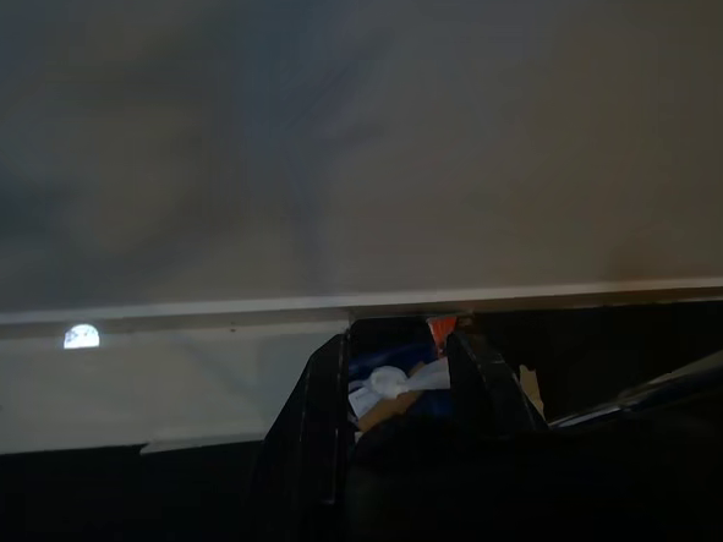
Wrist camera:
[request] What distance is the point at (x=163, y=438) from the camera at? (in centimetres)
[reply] 63.9
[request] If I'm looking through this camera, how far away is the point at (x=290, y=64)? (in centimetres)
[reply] 26.6
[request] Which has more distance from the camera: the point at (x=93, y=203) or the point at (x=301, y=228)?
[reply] point at (x=301, y=228)
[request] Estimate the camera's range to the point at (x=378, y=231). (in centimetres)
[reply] 47.3
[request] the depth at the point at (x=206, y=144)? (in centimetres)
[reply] 32.2
